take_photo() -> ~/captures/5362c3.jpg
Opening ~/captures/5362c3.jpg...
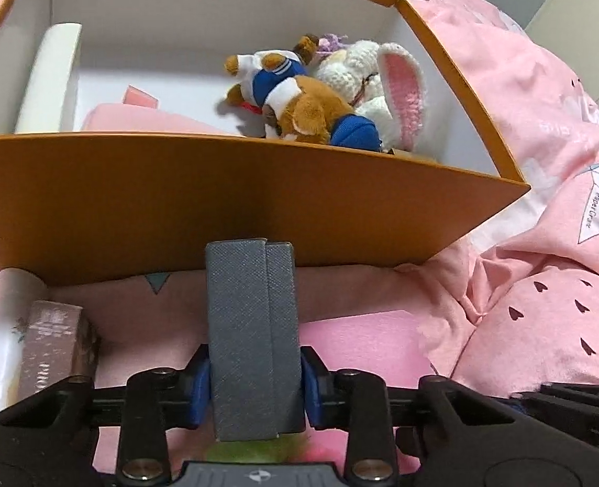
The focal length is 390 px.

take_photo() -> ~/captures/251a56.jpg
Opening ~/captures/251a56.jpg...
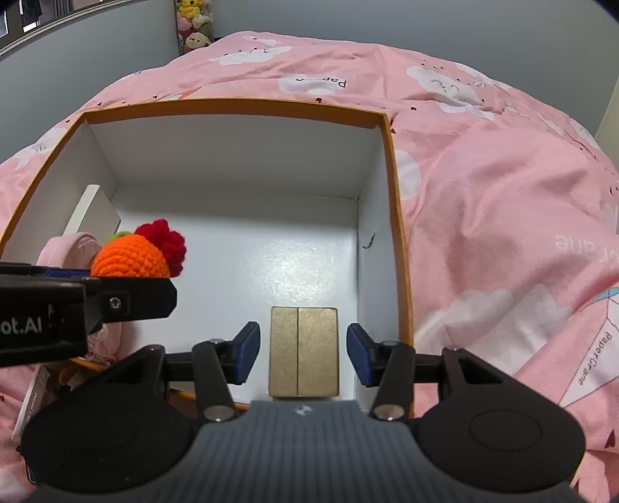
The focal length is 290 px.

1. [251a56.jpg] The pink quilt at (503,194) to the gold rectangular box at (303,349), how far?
~9.5 inches
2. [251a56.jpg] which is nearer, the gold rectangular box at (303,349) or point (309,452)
Point (309,452)
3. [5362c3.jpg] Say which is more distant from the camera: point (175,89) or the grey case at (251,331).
Point (175,89)
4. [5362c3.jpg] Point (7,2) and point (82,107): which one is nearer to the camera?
Point (7,2)
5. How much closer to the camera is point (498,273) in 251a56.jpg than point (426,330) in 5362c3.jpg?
2.0 inches
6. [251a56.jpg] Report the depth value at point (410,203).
~11.6 inches
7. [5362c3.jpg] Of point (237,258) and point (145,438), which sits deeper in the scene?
Point (237,258)
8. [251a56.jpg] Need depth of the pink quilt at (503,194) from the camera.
~9.3 inches
